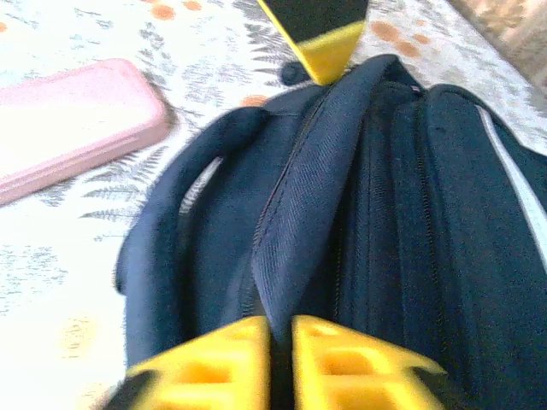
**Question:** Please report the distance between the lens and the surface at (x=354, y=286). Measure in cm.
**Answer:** 11.3 cm

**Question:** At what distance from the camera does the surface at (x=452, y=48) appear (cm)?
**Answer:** 45.9 cm

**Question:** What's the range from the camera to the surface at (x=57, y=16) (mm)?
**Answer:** 353 mm

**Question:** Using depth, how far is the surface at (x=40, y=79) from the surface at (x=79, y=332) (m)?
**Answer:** 0.214 m

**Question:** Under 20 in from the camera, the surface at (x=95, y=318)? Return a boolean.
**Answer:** true

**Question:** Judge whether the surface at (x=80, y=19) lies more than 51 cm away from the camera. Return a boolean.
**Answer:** false

